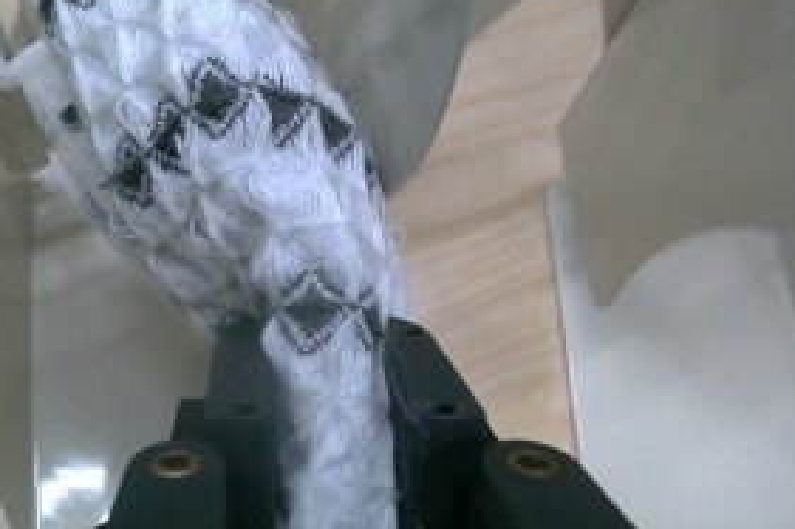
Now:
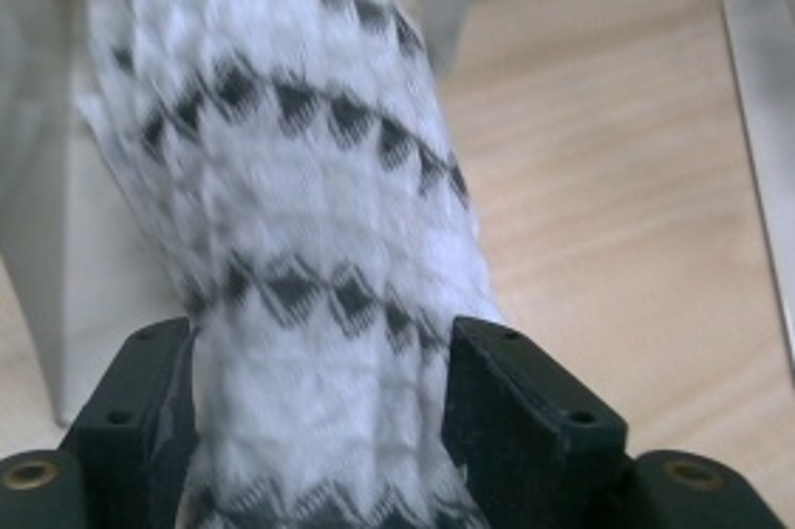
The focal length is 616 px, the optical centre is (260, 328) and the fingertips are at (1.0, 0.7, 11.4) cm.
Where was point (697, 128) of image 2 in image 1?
[522, 302]
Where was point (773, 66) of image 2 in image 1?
[579, 247]
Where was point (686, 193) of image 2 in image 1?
[512, 357]
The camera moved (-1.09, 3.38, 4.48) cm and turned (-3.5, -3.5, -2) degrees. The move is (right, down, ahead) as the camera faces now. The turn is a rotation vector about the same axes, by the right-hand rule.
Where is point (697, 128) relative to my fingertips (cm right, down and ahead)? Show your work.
In image 1: (522, 302)
Lens distortion: small
With the camera's turn undone = (522, 302) rotated by (3.5, 3.5, 2) degrees = (570, 273)
Disparity in y = 273 − 128 = 145 px
Pixels from centre = 273 − 328 = -55 px
Depth = (focal length × move down − pixels from centre × move ahead) / disparity = (616 × 3.38 − (-55) × 4.48) / 145 = (2082.08 − (-246.4)) / 145 = 2328.48 / 145 = 16.1 cm
Right of the camera = (x − centre x) × depth / focal length = (697 − 260) × 16.1 / 616 = 11.4 cm
Down from the camera = (y − centre y) × depth / focal length = (128 − 328) × 16.1 / 616 = -5.2 cm
Offset = (right, down, depth) − fingertips = (11.4, -5.2, 16.1) − (1.0, 0.7, 11.4) = (10.4, -5.9, 4.7) cm
Between the fingers? no
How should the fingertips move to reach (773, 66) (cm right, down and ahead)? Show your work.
In image 1: (579, 247)
Lens distortion: small
With the camera's turn undone = (579, 247) rotated by (3.5, 3.5, 2) degrees = (635, 217)
Disparity in y = 217 − 66 = 151 px
Pixels from centre = 217 − 328 = -111 px
Depth = (focal length × move down − pixels from centre × move ahead) / disparity = (616 × 3.38 − (-111) × 4.48) / 151 = (2082.08 − (-497.28)) / 151 = 2579.36 / 151 = 17.1 cm
Right of the camera ≈ 14.4 cm
Down from the camera ≈ -7.4 cm
Offset = (right, down, depth) − fingertips = (14.4, -7.4, 17.1) − (1.0, 0.7, 11.4) = (13.4, -8.1, 5.7) cm
Between the fingers? no
